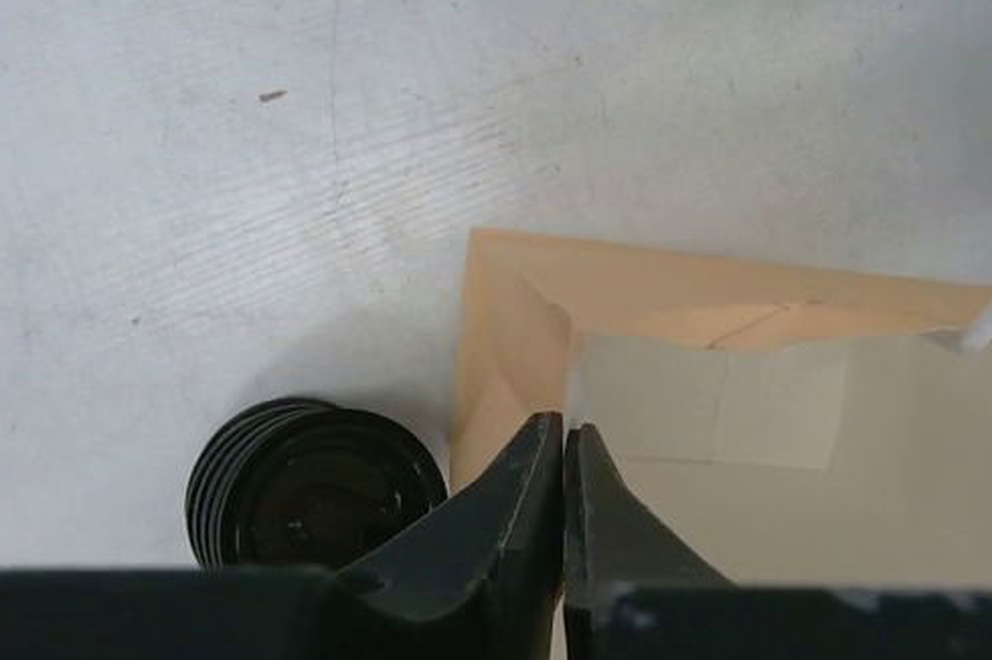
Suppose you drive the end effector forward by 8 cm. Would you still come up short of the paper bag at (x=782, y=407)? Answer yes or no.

Yes

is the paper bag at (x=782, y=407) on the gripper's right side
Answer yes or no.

Yes

